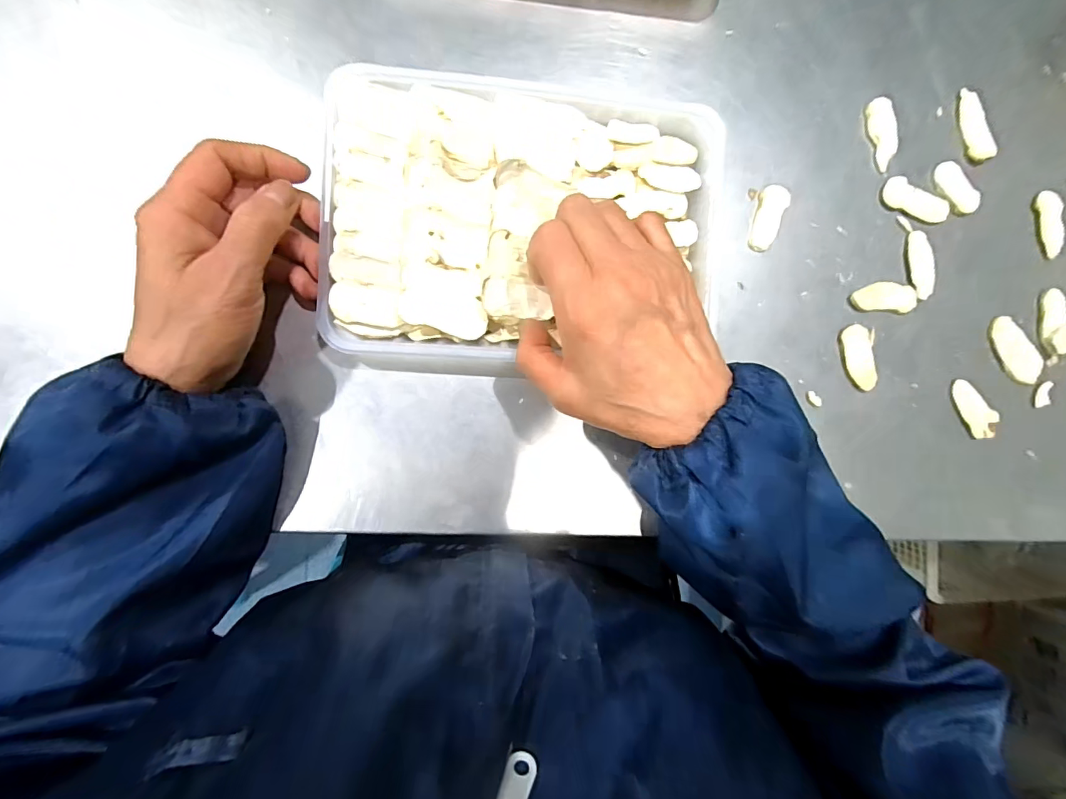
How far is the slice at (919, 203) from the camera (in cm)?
31.9
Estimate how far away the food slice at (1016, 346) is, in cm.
33.1
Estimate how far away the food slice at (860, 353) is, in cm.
31.5
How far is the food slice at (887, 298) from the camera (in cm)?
31.9
